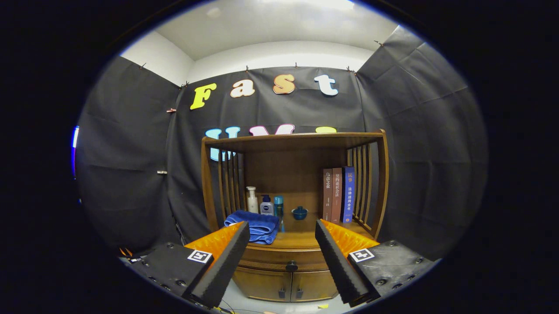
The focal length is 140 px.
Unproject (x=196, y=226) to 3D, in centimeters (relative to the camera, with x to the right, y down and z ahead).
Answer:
(-82.0, 69.4, 104.6)

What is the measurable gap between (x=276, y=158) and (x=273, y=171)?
75mm

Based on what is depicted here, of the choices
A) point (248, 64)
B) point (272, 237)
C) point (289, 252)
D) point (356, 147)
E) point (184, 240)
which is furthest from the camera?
point (248, 64)

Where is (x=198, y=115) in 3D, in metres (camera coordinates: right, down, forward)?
(-0.814, -0.529, 1.138)

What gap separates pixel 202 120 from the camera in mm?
1135

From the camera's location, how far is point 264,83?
1159 mm

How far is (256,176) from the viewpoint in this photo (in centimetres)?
75.1

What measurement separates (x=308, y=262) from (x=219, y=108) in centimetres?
142.0

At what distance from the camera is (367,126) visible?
3.521 ft

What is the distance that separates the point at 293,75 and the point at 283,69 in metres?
0.152

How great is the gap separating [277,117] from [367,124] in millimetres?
811

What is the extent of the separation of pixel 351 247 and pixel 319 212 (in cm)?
60.4

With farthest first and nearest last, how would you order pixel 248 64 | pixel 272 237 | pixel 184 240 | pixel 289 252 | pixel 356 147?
pixel 248 64, pixel 184 240, pixel 356 147, pixel 272 237, pixel 289 252

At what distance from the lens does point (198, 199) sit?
1.080 meters

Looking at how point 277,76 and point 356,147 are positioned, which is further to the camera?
point 277,76

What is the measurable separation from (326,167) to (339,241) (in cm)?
64.4

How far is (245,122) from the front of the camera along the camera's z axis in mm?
1138

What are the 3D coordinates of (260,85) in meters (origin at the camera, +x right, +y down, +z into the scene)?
(-0.205, -0.844, 1.154)

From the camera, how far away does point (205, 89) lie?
3.853 ft

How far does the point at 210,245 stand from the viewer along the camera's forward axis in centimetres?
8.0

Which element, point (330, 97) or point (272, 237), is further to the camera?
point (330, 97)

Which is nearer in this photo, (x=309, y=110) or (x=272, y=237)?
(x=272, y=237)

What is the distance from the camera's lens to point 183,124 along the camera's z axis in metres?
1.092
